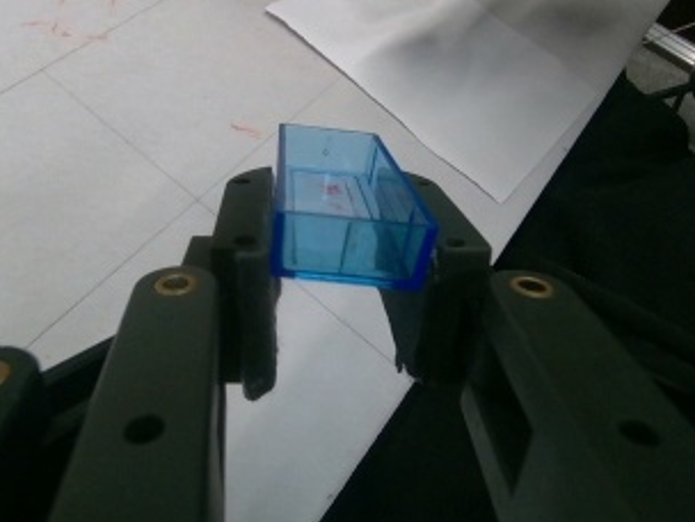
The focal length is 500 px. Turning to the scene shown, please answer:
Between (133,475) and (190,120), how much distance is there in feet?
0.616

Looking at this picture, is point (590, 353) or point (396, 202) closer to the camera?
point (590, 353)

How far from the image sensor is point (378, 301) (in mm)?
194

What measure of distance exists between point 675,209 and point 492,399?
0.774ft

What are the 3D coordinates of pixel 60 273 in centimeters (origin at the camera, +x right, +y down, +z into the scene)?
(-10.1, 0.4, 16.5)

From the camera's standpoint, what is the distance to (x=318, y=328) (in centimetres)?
18.4

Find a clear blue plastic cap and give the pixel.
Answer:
(350,207)

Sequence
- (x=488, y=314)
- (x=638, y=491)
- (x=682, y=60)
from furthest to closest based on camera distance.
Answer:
(x=682, y=60) > (x=488, y=314) > (x=638, y=491)

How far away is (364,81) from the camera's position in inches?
9.61

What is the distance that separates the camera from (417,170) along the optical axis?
229 millimetres

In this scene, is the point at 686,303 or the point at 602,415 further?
the point at 686,303

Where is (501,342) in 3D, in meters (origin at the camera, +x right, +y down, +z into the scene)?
(0.022, 0.012, 0.075)

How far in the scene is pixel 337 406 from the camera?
0.568ft

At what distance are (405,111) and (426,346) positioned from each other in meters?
0.176

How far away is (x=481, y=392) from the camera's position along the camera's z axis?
0.279ft

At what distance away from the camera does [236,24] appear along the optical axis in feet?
0.785

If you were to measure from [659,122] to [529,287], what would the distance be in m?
0.357

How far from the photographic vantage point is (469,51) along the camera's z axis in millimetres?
274
